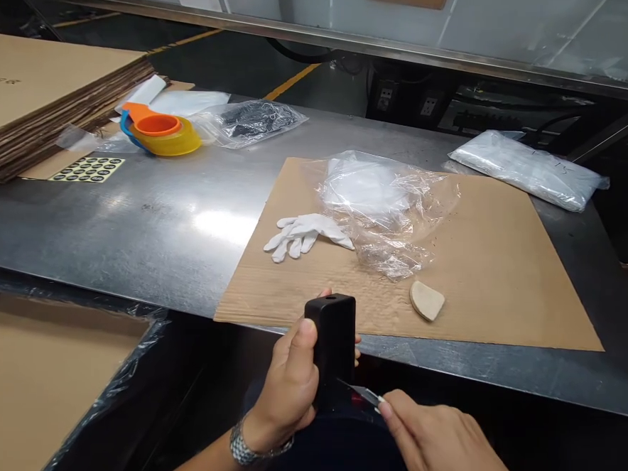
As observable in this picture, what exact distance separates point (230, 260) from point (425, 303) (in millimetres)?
306

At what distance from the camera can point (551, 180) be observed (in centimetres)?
41.0

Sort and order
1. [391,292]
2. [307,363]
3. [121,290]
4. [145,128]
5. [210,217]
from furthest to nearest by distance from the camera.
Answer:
1. [145,128]
2. [210,217]
3. [121,290]
4. [391,292]
5. [307,363]

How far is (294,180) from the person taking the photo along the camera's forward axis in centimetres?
46.7

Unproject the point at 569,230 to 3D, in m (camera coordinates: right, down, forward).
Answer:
(0.517, -0.013, 0.383)

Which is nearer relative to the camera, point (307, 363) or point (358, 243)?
point (307, 363)

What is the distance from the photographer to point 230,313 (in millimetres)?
326

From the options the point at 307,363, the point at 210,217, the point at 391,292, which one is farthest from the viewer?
the point at 210,217

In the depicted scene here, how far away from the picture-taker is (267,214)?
0.426 meters

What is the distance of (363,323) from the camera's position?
0.994 feet

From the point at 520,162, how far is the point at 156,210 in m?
0.753

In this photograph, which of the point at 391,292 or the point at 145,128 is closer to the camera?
the point at 391,292

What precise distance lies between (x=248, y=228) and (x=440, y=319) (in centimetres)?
35.9

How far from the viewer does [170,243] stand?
1.321ft

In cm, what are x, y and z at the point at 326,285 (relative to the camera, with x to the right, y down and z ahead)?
(2.0, 10.0, 34.0)

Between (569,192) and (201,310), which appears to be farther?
(569,192)

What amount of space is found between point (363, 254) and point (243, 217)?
0.765 feet

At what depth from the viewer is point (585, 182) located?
39.8 cm

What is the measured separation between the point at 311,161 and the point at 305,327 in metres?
0.437

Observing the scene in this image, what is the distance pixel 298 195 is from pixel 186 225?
20.2cm

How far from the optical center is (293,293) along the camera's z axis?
334 millimetres

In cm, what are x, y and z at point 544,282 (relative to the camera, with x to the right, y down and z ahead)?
(38.3, 10.3, 32.0)

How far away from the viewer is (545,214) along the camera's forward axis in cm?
40.4
